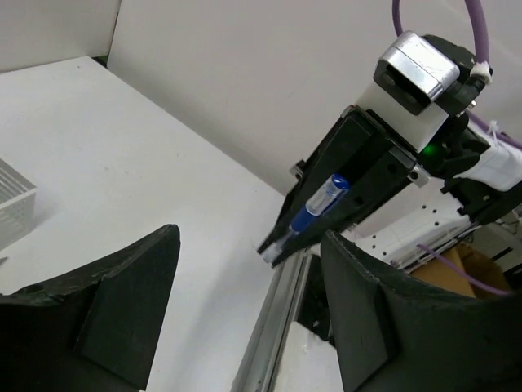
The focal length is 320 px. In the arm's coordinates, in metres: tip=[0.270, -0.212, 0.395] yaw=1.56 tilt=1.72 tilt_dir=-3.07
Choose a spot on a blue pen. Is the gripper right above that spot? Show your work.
Blue pen: at (330, 192)
Going straight down, the gripper lands: below the image
Error right in the image ~ 0.068 m
Error up in the image ~ 0.078 m
Image right, in the arm's axes = (cos(yaw), sin(yaw)) = (cos(1.56), sin(1.56)) = (0.011, 1.000)
Image up, in the arm's axes = (-sin(yaw), cos(yaw)) = (-1.000, 0.011)
Move = error right * image right + error up * image up = 0.068 * (0.011, 1.000) + 0.078 * (-1.000, 0.011) = (-0.077, 0.069) m
Target = tip + move = (0.270, -0.212) + (-0.077, 0.069) = (0.193, -0.143) m
Length of the move = sqrt((-0.077)**2 + 0.069**2) = 0.103 m
Lined up (within 0.02 m)? 0.103 >= 0.02, so no
